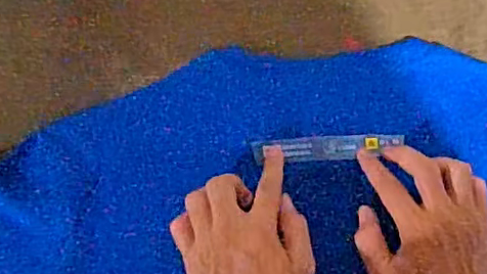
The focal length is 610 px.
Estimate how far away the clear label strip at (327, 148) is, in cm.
54.2
